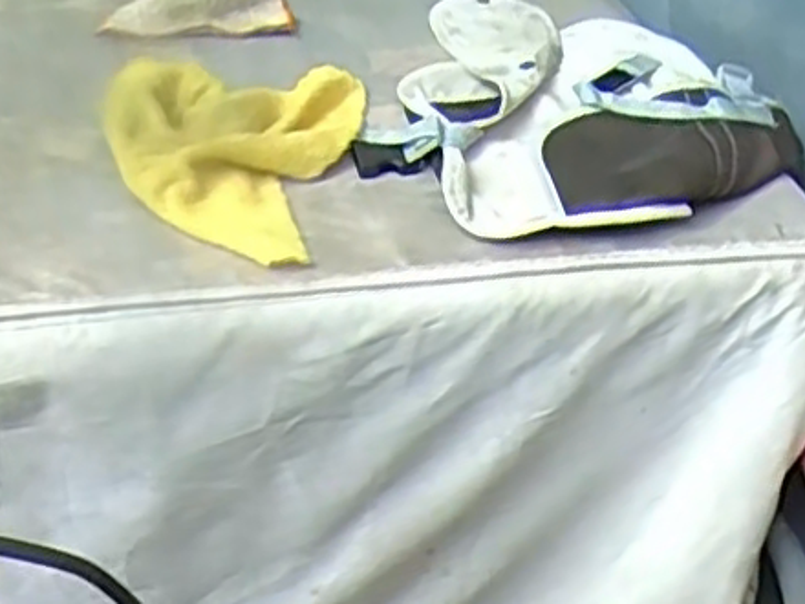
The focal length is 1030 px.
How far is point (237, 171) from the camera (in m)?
0.675
